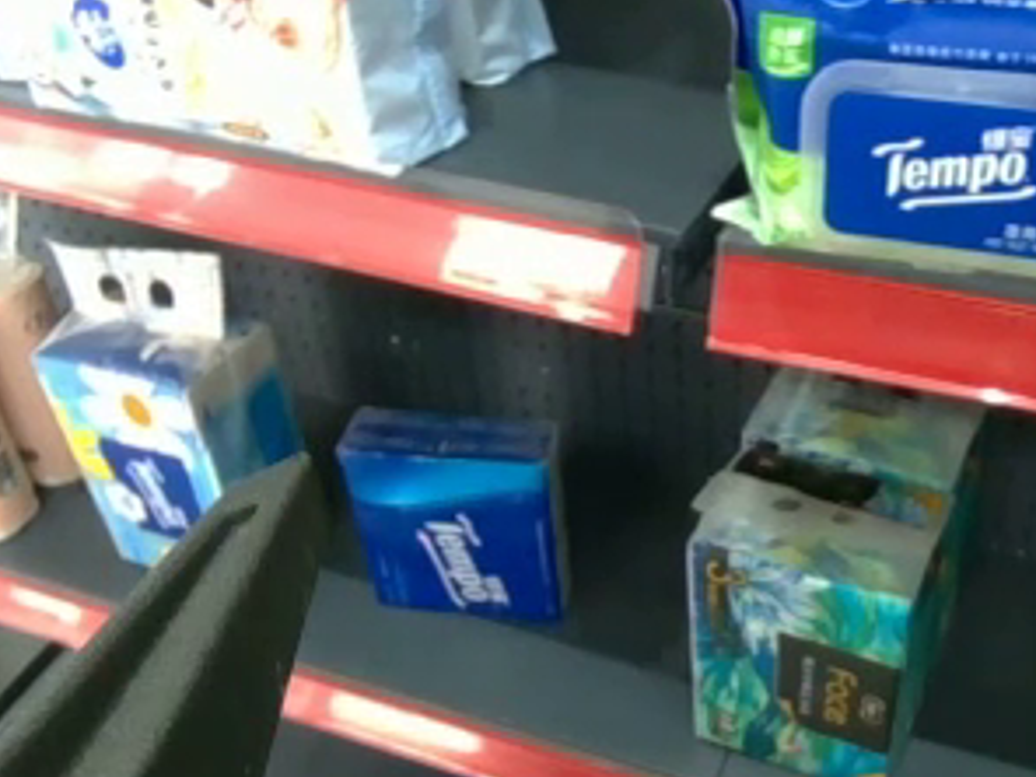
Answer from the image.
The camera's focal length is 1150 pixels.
Before the grasp: does the blue tissue pack fit within a 0.2 m grip aperture?
=> yes
Which one is closer up, the teal box or the blue tissue pack?
=> the teal box
Tell me the distance between the teal box and the blue tissue pack. Report lengths in m.
=> 0.300 m
